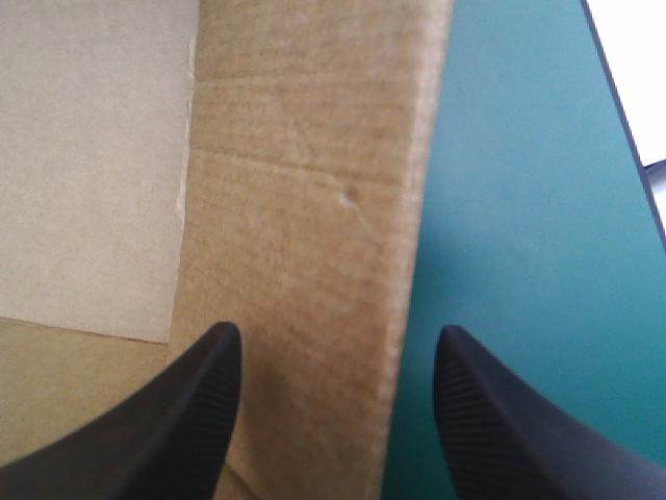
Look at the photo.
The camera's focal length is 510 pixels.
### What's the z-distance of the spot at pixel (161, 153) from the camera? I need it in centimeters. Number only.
21.2

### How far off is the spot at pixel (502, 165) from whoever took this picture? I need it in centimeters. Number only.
18.9

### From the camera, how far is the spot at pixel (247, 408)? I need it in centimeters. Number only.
14.9

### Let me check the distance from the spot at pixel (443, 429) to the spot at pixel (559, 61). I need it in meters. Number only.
0.139

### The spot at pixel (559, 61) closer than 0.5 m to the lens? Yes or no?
Yes

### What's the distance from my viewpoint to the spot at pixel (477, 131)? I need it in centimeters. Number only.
18.9

